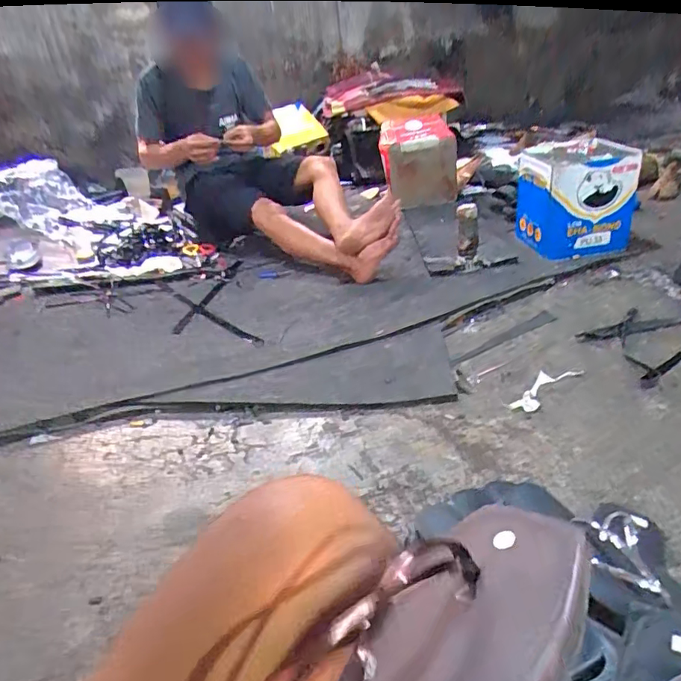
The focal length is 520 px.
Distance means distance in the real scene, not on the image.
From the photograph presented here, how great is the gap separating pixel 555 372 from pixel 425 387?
256 mm

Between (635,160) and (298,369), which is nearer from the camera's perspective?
(298,369)

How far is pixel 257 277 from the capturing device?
5.295 feet

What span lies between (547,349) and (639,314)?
238 mm

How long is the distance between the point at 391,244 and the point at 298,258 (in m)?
0.320

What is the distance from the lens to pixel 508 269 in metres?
1.346

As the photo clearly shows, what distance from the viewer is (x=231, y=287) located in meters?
1.550

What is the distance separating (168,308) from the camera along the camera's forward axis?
1.340 metres

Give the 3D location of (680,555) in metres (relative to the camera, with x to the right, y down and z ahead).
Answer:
(0.435, 0.276, 0.670)

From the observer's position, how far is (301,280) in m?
1.492

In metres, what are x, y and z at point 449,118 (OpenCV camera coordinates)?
(0.498, -1.019, 2.403)

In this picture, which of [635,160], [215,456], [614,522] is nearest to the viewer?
[614,522]

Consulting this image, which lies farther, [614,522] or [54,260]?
[54,260]

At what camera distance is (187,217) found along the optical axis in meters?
1.899

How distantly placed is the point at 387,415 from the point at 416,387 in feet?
0.291

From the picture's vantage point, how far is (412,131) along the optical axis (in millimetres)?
2112

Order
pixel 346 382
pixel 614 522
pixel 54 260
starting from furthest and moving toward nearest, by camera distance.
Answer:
pixel 54 260 → pixel 346 382 → pixel 614 522

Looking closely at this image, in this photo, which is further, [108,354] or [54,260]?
[54,260]

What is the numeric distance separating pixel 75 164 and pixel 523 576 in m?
2.275

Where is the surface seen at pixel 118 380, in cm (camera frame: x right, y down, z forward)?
(-45.7, 8.2, 107.8)

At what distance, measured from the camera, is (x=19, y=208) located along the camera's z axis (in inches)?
68.39

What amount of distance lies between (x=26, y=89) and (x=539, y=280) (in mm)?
1766

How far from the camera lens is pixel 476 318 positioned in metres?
1.227
